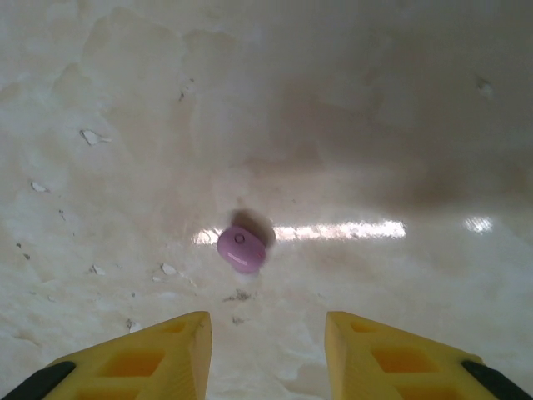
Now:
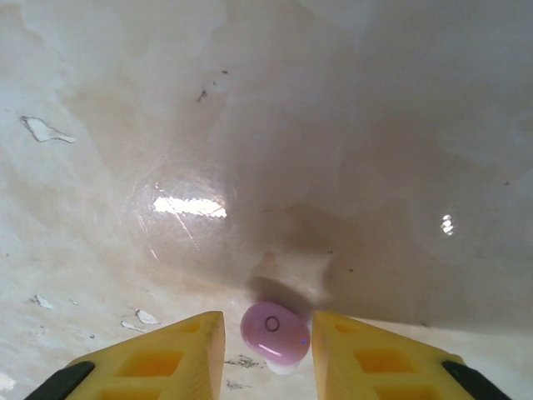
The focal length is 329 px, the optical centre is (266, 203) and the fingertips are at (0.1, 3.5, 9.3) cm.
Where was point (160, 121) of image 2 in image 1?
[159, 117]
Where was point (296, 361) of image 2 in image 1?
[257, 266]
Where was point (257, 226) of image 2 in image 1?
[227, 178]
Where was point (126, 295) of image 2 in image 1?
[153, 252]
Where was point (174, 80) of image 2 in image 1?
[164, 90]
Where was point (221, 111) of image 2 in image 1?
[194, 105]
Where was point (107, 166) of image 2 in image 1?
[132, 154]
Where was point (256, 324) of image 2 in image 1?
[228, 238]
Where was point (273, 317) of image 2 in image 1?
[240, 234]
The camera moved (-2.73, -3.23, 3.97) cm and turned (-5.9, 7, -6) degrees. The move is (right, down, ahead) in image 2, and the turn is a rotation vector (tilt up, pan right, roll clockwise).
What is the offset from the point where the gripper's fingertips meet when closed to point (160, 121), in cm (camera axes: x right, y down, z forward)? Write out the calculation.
Match in image 1: (159, 117)
Lens distortion: small
Corrected for the turn = (159, 117) rotated by (5.9, -7, 6) degrees = (120, 60)
Disparity in y = 60 − 121 = -61 px
Pixels from centre = 60 − 203 = -143 px
Depth = (focal length × move down − pixels from centre × move ahead) ÷ disparity = (329 × (-3.23) − (-143) × 3.97) ÷ (-61) = (-1062.67 − (-567.71)) ÷ (-61) = -494.96 ÷ (-61) = 8.1 cm
Right of the camera = (x − centre x) × depth ÷ focal length = (160 − 266) × 8.1 ÷ 329 = -2.6 cm
Down from the camera = (y − centre y) × depth ÷ focal length = (121 − 203) × 8.1 ÷ 329 = -2.0 cm
Offset = (right, down, depth) − fingertips = (-2.6, -2.0, 8.1) − (0.1, 3.5, 9.3) = (-2.7, -5.5, -1.2) cm
Between the fingers? no
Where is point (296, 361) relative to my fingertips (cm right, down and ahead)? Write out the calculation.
Match in image 1: (257, 266)
Lens distortion: small
Corrected for the turn = (257, 266) rotated by (5.9, -7, 6) degrees = (212, 229)
Disparity in y = 229 − 361 = -132 px
Pixels from centre = 229 − 203 = 26 px
Depth = (focal length × move down − pixels from centre × move ahead) ÷ disparity = (329 × (-3.23) − 26 × 3.97) ÷ (-132) = (-1062.67 − 103.22) ÷ (-132) = -1165.89 ÷ (-132) = 8.8 cm
Right of the camera = (x − centre x) × depth ÷ focal length = (296 − 266) × 8.8 ÷ 329 = 0.8 cm
Down from the camera = (y − centre y) × depth ÷ focal length = (361 − 203) × 8.8 ÷ 329 = 4.2 cm
Offset = (right, down, depth) − fingertips = (0.8, 4.2, 8.8) − (0.1, 3.5, 9.3) = (0.7, 0.7, -0.5) cm
Between the fingers? yes
